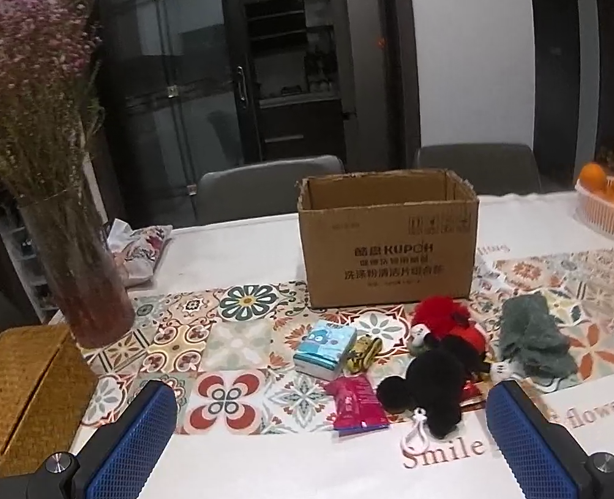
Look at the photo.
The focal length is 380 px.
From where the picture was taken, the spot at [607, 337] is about 379 mm away.
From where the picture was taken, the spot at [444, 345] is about 367 mm away.
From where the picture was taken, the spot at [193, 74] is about 1568 mm away.
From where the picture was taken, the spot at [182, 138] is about 1720 mm away.
